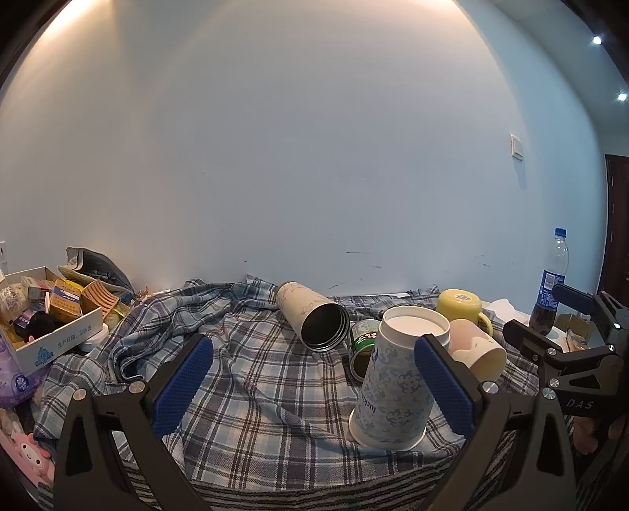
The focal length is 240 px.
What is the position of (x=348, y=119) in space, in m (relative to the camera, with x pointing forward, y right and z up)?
(0.497, 0.084, 0.347)

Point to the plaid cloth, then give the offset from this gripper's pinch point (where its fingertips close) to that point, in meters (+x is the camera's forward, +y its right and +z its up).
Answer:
[255, 377], offset (0.164, -0.078, -0.117)

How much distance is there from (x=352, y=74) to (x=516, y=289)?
3.353 feet

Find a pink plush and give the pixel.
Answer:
[27, 452]

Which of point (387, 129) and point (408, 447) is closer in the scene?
point (408, 447)

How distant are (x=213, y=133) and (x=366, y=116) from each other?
365mm

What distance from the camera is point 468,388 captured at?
0.065 metres

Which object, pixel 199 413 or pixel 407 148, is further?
pixel 407 148

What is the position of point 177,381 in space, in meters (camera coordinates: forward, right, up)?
(0.073, -0.051, -0.044)

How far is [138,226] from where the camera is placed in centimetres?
46.7

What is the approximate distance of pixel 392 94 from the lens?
49.3cm

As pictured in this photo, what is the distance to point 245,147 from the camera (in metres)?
0.476

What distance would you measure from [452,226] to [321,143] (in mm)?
442

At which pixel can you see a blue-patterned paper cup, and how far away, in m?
(392, 389), 0.167 m

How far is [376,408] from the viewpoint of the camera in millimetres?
179

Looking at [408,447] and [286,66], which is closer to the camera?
[408,447]

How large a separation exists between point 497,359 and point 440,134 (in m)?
0.601

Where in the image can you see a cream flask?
(311, 314)

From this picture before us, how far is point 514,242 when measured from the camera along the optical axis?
70.1 centimetres

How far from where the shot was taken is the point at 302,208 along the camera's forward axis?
53.7 cm

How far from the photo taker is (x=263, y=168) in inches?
19.54
